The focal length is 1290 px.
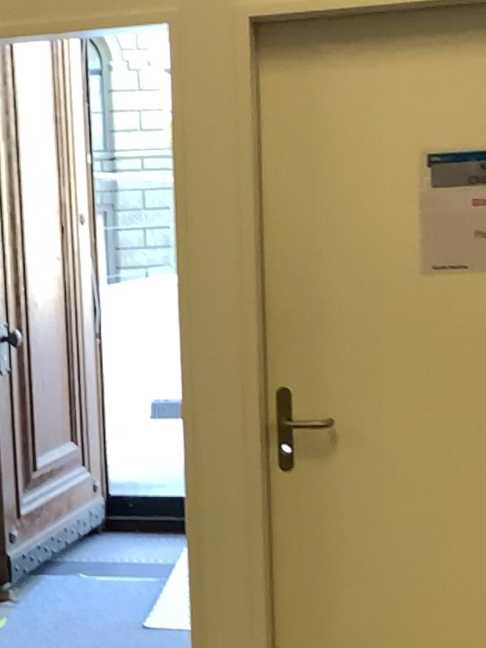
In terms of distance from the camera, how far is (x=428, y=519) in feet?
10.7

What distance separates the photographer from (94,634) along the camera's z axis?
4.68m

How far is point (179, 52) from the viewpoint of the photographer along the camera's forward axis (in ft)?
10.3

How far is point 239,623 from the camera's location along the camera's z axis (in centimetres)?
324

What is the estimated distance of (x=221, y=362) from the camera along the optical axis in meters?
3.18

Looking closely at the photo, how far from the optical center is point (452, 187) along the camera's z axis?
10.4ft

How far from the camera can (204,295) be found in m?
3.18

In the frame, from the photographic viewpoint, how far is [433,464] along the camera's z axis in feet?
10.6

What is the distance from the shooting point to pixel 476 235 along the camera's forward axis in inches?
125
